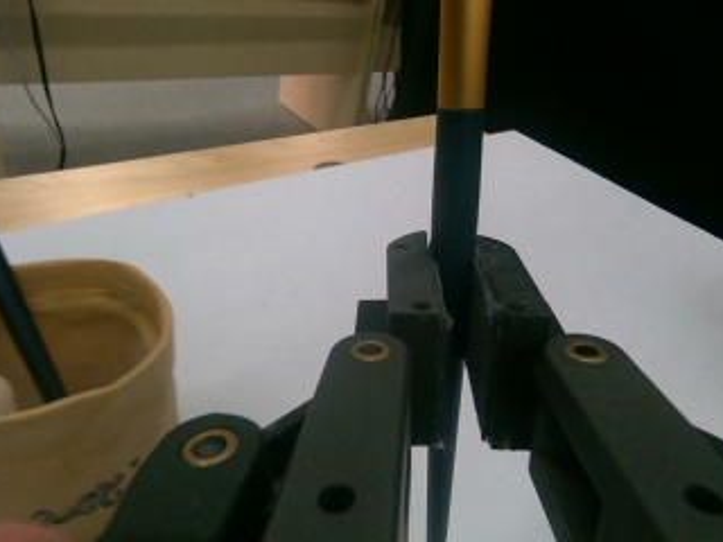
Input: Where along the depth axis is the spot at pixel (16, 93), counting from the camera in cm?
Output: Roughly 194cm
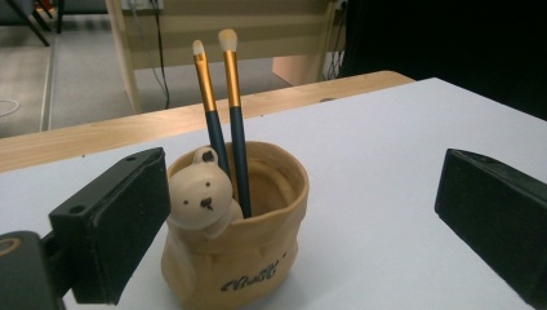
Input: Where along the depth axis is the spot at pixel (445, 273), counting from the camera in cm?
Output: Roughly 20cm
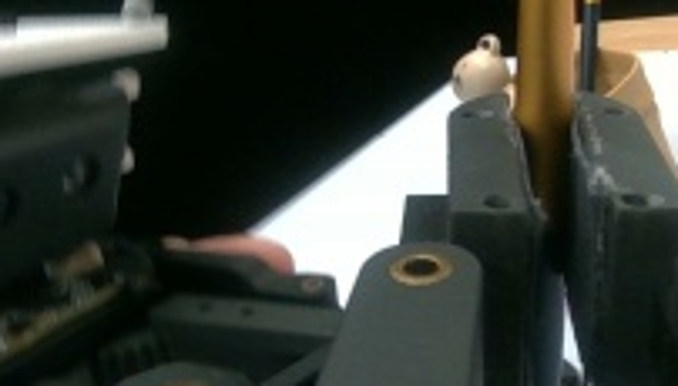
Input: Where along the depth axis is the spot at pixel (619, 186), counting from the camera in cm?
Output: Roughly 8cm
